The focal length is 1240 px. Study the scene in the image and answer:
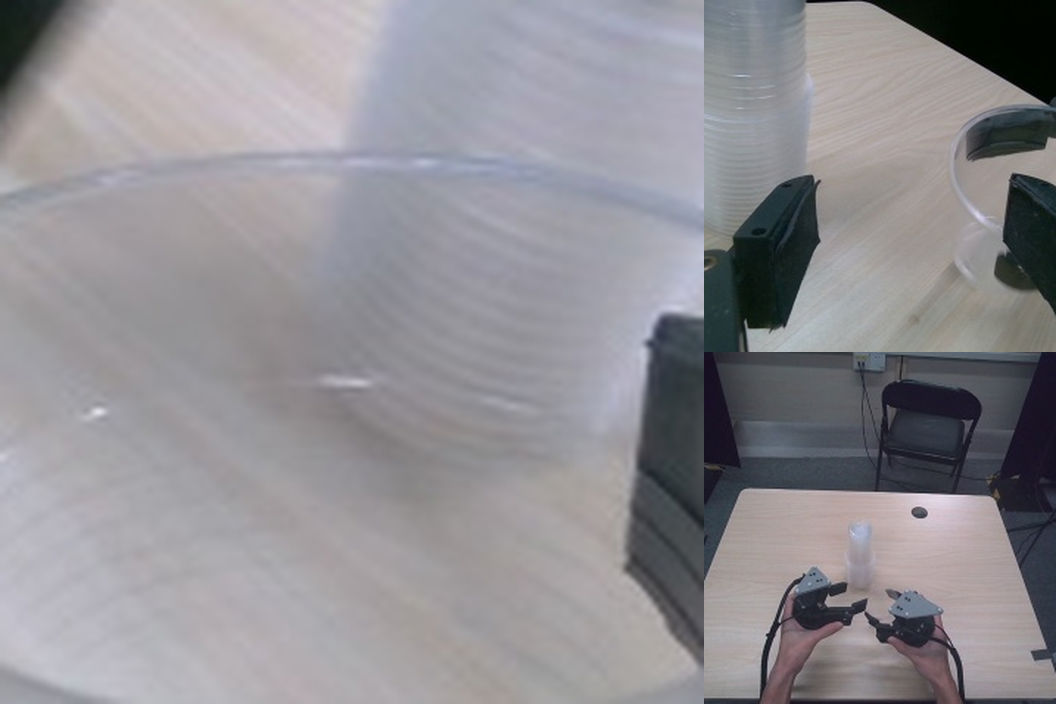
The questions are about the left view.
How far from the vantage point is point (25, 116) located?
10.96 inches

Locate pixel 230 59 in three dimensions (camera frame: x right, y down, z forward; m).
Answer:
(-0.032, -0.075, 0.314)

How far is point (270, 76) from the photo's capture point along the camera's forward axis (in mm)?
313

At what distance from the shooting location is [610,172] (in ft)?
0.621

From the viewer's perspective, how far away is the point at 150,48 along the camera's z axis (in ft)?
1.019

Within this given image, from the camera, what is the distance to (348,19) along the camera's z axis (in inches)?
13.46

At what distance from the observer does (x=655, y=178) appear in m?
0.190

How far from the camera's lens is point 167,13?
1.064ft

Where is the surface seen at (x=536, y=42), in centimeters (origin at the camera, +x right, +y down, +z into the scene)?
(2.6, -4.5, 18.3)

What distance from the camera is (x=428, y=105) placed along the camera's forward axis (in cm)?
20.1

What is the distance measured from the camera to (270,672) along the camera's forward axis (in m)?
0.179
